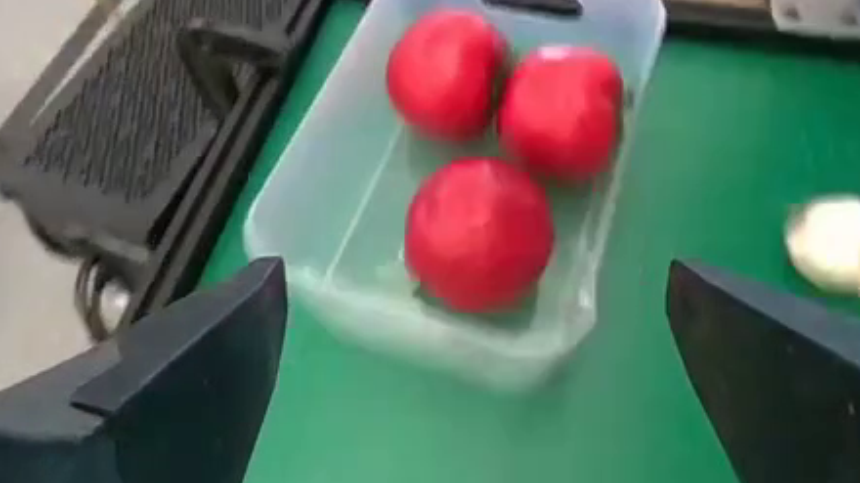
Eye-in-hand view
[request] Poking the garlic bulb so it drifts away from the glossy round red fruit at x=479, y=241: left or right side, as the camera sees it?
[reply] left
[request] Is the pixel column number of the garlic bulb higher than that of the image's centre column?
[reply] yes
